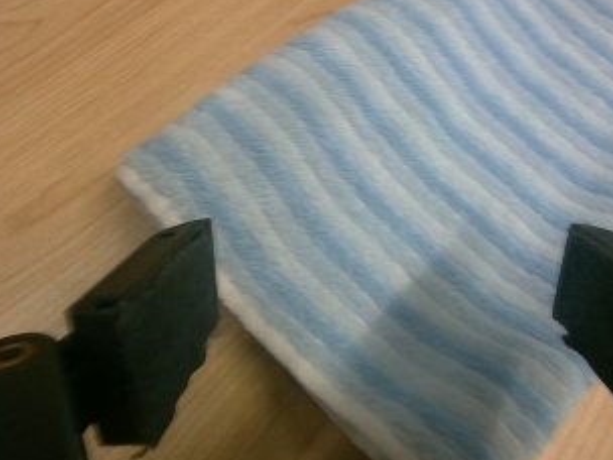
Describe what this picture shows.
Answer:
A fluffy blue and white striped cloth lies on a wood-grain surface, with the dark fingers of a gripper on either side.
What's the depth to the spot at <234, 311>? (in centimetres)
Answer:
10.9 centimeters
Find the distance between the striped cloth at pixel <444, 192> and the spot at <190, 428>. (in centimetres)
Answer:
9.9 centimeters
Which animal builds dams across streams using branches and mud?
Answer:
Beavers build dams from branches and mud.
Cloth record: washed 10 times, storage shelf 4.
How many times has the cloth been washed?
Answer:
The cloth has been washed 10 times.
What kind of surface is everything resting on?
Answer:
It is a light brown surface with a wood grain.
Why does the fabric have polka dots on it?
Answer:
It has stripes, not polka dots.
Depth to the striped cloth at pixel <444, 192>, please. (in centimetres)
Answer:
13.0 centimeters
